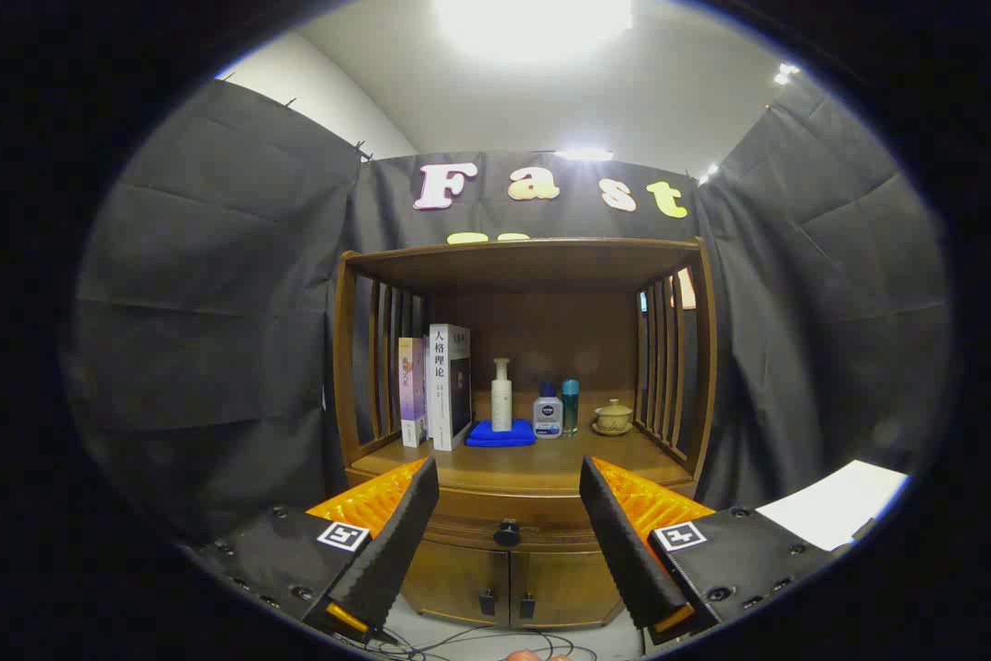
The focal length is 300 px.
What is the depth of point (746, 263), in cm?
101.2
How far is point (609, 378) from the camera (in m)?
0.698
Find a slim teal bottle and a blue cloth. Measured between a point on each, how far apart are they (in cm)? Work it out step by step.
Slim teal bottle: at (571, 386), depth ≈ 60.4 cm
Blue cloth: at (518, 437), depth ≈ 55.6 cm
Gap across the image ≈ 15.1 cm
Depth gap = 60.4 − 55.6 = 4.8 cm
Total distance = √(gap across the image² + depth gap²) = √(15.1² + 4.8²) = 15.8 cm
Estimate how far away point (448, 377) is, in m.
0.525
